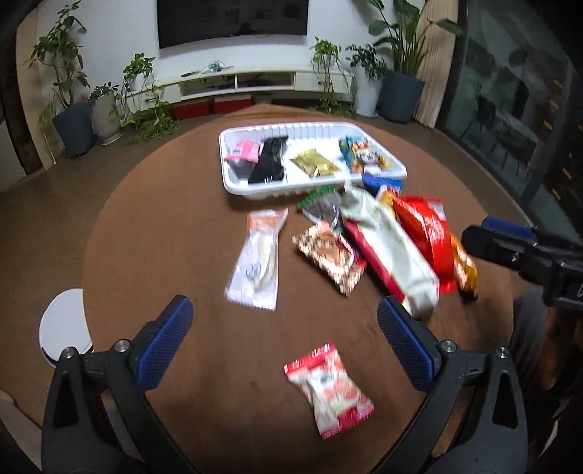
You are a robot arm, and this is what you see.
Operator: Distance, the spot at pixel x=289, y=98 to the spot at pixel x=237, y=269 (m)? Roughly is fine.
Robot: 2.10
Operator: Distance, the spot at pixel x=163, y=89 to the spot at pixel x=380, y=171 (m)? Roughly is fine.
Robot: 1.93
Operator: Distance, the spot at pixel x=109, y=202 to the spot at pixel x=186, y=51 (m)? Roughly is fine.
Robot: 1.99
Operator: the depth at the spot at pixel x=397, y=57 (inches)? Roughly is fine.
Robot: 58
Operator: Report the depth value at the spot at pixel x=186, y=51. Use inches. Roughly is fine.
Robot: 55
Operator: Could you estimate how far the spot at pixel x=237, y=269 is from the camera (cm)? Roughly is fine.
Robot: 23
